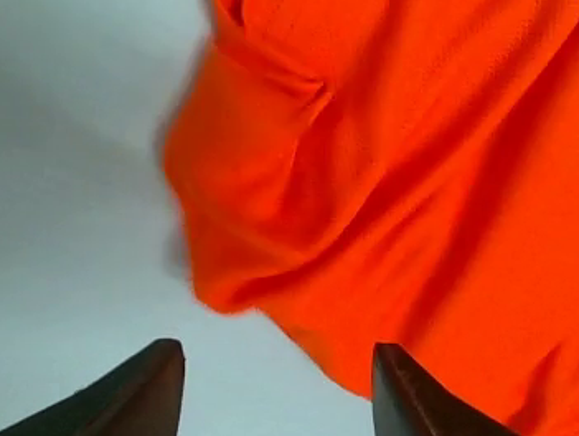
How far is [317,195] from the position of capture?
23.3 cm

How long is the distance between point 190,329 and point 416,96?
12.9 cm

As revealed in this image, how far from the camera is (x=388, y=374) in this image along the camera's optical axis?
0.392ft

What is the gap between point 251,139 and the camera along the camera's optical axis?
21.4 cm

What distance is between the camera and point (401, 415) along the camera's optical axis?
0.328 feet

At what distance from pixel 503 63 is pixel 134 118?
0.409 feet

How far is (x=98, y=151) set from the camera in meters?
0.208

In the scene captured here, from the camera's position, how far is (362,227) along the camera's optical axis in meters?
0.247

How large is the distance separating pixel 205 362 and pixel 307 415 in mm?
79

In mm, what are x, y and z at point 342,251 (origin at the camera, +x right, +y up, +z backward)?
(20, -13, -250)

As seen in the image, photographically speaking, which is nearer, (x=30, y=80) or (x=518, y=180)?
(x=30, y=80)

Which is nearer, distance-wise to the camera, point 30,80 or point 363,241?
point 30,80

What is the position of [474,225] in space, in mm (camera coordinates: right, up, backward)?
(77, -3, -269)

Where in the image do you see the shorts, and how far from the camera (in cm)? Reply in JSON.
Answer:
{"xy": [508, 127], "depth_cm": 24.5}

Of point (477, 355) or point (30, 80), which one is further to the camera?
point (477, 355)

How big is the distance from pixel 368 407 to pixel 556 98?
0.617 feet

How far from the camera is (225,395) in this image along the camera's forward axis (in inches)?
11.91

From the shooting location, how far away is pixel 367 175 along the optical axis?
23.1 centimetres
